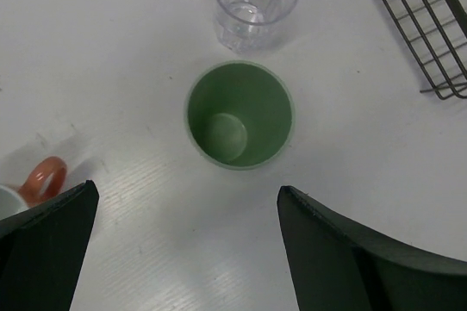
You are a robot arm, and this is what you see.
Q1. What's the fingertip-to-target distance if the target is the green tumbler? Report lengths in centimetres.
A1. 24.0 centimeters

